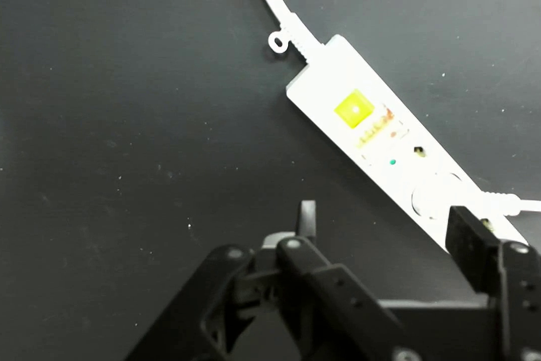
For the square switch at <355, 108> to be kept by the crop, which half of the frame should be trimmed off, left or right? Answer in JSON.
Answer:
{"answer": "left"}
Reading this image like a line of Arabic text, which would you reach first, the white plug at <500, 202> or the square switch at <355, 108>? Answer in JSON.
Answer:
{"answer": "the white plug"}
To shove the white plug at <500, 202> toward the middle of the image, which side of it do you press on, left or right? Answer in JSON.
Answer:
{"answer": "right"}
